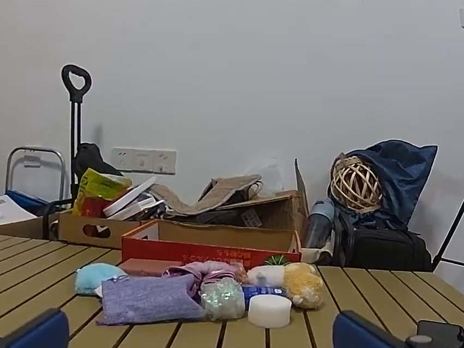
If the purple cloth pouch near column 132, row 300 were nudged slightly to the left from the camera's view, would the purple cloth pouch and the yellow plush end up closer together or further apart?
Further apart
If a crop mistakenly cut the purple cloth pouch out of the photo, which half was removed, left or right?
Left
